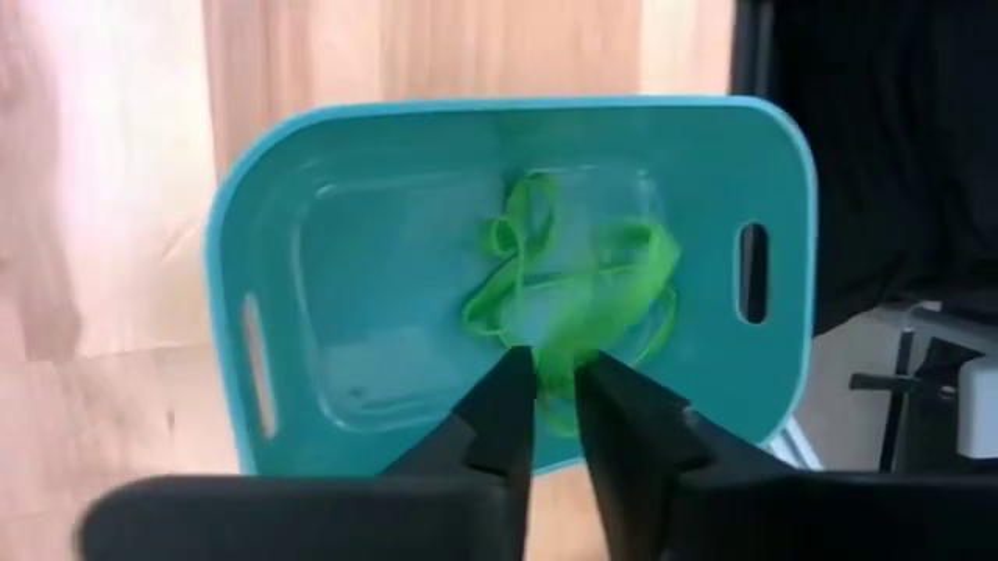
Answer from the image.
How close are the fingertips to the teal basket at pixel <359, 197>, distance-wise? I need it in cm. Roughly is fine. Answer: 8 cm
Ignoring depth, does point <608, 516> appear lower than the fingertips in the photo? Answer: yes
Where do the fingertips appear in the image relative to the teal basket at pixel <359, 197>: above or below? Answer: below
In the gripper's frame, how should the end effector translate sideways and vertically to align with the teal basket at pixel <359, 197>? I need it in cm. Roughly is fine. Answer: 5 cm left, then 3 cm up
